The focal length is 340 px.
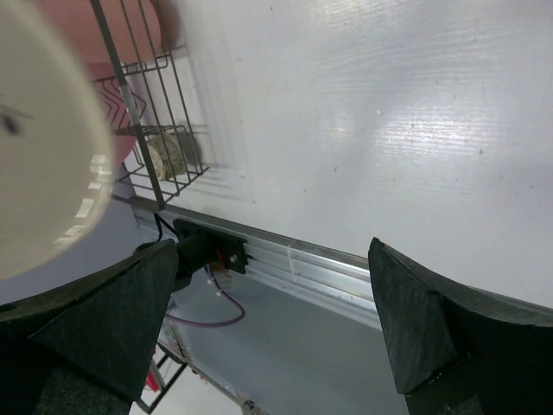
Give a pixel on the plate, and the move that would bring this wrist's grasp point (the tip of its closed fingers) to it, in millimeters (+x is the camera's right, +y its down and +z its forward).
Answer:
(43, 147), offset (-115, -48, 19)

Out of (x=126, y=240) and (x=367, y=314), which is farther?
(x=126, y=240)

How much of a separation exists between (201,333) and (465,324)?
0.89 metres

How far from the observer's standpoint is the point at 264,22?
35.8 cm

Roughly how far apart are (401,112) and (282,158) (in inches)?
6.48

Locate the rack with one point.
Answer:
[147, 112]

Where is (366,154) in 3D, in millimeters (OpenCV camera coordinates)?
(85, -52, 344)

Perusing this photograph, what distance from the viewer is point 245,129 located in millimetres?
447

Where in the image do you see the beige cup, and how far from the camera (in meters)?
(173, 149), 0.509 meters

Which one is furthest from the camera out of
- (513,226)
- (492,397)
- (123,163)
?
(123,163)

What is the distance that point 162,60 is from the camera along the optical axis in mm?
498

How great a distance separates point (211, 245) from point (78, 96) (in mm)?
471

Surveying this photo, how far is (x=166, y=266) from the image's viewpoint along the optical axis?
0.446 ft

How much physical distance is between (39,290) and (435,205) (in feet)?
2.52

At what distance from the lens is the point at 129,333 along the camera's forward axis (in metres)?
0.10

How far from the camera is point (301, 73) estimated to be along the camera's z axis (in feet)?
1.17

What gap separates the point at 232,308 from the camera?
69.0 centimetres

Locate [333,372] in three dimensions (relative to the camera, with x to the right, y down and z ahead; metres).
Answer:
(0.081, 0.269, 0.546)

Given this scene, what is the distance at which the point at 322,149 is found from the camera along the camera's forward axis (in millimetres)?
379

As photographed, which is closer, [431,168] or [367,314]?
[431,168]
